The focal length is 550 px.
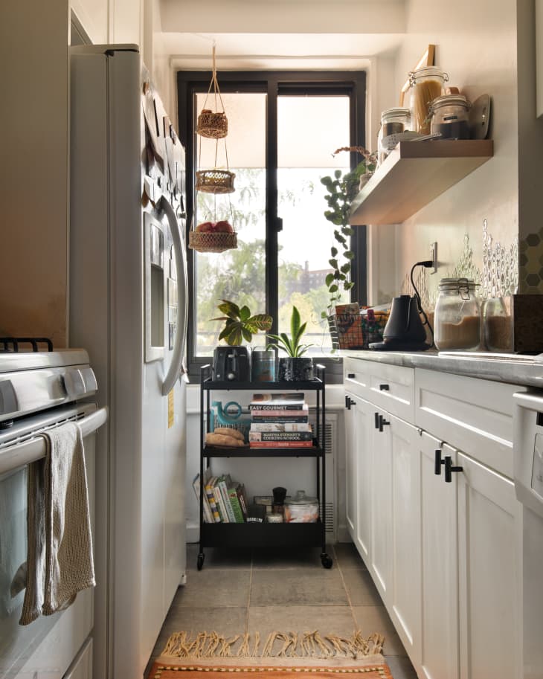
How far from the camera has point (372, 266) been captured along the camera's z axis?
301 cm

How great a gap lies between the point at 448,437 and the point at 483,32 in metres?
1.45

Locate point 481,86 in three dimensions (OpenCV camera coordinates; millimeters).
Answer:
(717, -863, 1870)

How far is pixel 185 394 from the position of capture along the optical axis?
89.4 inches

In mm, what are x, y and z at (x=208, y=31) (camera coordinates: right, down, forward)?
(-317, -1552, 2762)

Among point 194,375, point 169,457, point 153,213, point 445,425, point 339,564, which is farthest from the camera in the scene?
point 194,375

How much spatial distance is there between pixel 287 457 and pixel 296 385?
45 cm

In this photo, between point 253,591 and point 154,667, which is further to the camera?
point 253,591

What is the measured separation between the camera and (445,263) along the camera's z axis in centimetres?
226

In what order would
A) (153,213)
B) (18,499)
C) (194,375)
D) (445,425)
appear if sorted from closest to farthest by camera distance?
(18,499), (445,425), (153,213), (194,375)

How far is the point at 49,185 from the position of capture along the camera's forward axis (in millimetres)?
1429

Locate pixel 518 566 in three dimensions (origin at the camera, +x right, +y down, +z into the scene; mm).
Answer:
(371, 342, 826)

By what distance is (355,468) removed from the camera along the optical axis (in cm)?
244

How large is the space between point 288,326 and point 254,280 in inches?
12.6

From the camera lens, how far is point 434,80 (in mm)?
2105

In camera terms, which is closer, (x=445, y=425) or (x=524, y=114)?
(x=445, y=425)

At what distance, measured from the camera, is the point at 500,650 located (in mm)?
902

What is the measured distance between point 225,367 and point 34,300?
3.99 feet

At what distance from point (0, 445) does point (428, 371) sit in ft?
3.17

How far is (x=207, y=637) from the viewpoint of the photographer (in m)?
1.88

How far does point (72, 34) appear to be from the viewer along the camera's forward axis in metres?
1.80

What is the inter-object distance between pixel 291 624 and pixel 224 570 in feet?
1.89

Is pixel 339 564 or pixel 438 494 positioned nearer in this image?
pixel 438 494
